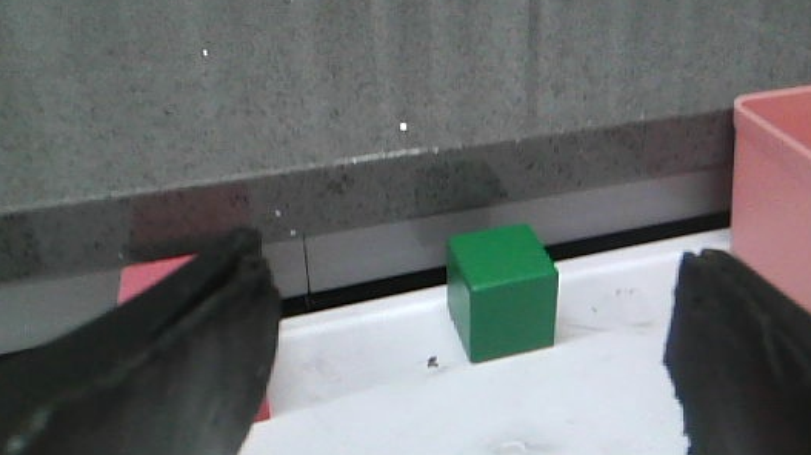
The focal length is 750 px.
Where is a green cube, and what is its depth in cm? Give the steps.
Pixel: (502, 292)
Edge pixels: (492, 229), (514, 353)
Apparent size = sqrt((514 - 492)**2 + (353 - 229)**2) = 126 px
Physical size ~ 6.6 cm
Distance from the camera = focal length * physical size / apparent size = 750 * 6.6 / 126 = 39.3 cm
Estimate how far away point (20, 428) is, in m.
0.06
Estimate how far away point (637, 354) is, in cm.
40.4
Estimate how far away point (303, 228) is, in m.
0.41
